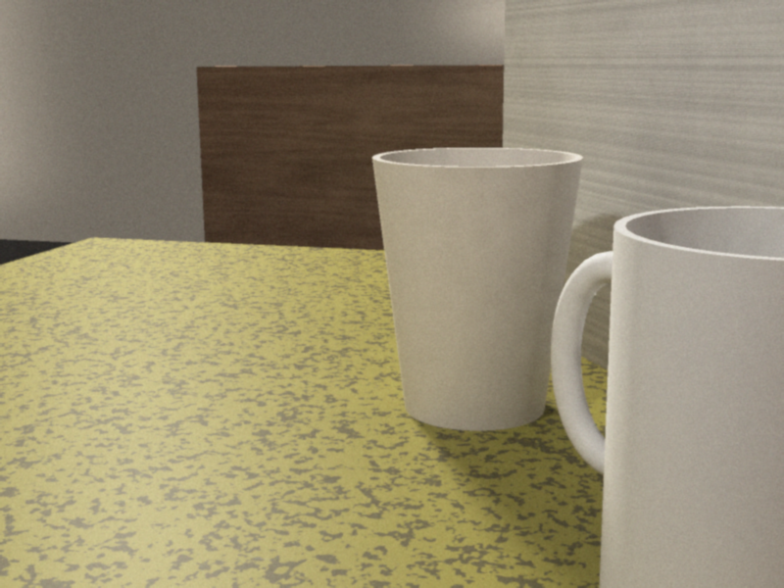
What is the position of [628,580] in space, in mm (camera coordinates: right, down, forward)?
(64, 78, 283)

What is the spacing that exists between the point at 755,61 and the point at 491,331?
0.147 meters

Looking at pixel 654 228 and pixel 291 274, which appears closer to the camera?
pixel 654 228

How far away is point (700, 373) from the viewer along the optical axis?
253 millimetres

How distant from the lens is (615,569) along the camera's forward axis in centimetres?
28.9

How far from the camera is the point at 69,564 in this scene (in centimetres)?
32.7

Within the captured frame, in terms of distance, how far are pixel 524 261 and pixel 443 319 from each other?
0.041 metres

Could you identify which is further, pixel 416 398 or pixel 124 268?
pixel 124 268

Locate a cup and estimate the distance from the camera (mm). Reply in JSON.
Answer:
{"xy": [475, 276], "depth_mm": 419}

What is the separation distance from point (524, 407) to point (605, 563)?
0.492 ft

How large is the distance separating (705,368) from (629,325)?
1.04 inches

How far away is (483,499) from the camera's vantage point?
0.374m

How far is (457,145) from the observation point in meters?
1.073

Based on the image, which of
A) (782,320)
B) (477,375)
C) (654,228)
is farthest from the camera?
(477,375)

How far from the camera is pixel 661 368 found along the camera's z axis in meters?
0.261

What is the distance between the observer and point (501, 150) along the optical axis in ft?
1.596

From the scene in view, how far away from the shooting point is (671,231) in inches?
12.42

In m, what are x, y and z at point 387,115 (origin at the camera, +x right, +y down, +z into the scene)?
(-0.005, -0.186, 1.086)
